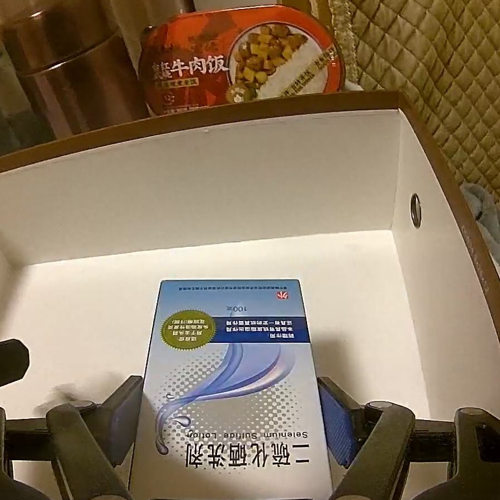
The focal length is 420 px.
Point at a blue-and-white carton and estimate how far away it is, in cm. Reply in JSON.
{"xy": [230, 421], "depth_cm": 12.0}
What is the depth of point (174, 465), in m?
0.112
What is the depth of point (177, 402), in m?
0.126
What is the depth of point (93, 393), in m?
0.266
